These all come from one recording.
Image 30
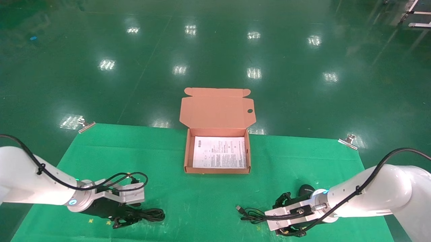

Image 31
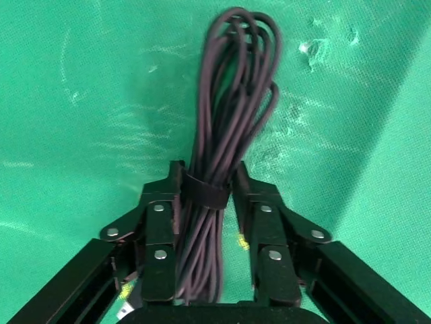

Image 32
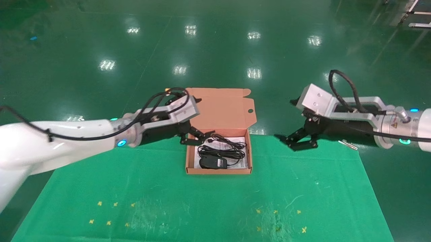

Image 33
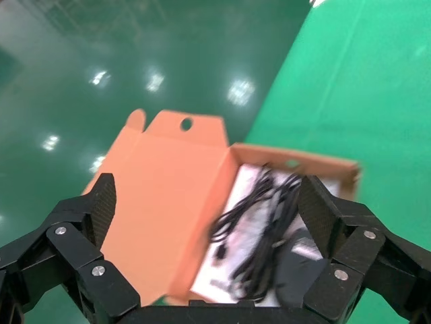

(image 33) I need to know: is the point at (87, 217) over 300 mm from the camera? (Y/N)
N
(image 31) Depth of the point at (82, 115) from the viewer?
approx. 160 mm
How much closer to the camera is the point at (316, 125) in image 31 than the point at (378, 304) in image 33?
162 mm
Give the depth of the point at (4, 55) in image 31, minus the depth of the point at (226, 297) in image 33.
-223 mm
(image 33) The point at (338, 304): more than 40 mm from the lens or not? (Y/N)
Y
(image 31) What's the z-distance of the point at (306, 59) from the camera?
approx. 154 mm
